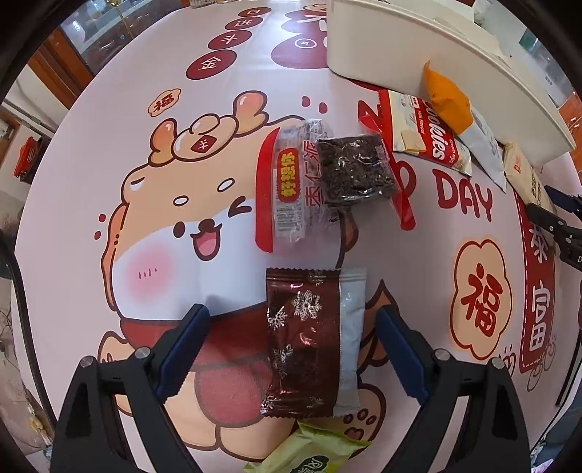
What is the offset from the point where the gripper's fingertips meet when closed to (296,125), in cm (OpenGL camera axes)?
(0.5, 11.8, -0.8)

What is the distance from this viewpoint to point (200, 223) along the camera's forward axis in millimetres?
128

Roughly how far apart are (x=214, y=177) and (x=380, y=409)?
18.1 cm

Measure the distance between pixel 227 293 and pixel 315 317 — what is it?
0.162 ft

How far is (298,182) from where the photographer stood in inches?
4.65

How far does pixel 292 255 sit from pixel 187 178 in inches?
3.43

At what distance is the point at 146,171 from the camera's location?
0.138 metres

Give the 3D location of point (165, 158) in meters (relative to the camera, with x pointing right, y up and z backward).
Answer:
(-0.092, 0.065, -0.139)

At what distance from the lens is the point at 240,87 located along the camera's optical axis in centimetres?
15.4

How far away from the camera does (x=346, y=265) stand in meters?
0.121

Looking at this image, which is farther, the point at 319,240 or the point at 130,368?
the point at 319,240

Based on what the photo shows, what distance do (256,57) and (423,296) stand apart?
0.834ft

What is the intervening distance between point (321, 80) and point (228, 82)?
0.083 metres

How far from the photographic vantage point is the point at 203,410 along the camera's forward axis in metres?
0.103

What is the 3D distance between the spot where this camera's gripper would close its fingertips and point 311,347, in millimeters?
37

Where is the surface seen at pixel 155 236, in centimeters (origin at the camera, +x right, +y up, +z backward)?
(-8.7, 0.6, -12.7)

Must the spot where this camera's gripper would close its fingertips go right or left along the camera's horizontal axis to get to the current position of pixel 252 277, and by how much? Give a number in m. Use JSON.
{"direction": "left", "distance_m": 0.020}

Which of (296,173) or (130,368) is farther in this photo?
(296,173)

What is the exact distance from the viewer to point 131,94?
165 mm

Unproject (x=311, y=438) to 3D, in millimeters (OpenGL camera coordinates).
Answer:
(12, -102, -86)

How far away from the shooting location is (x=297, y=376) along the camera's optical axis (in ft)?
0.306

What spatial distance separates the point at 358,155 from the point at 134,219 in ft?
0.494

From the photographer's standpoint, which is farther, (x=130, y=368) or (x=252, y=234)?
(x=252, y=234)

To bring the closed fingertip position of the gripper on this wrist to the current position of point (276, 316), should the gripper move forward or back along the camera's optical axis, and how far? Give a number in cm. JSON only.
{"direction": "back", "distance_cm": 2.5}

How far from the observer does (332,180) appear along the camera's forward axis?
0.372 ft
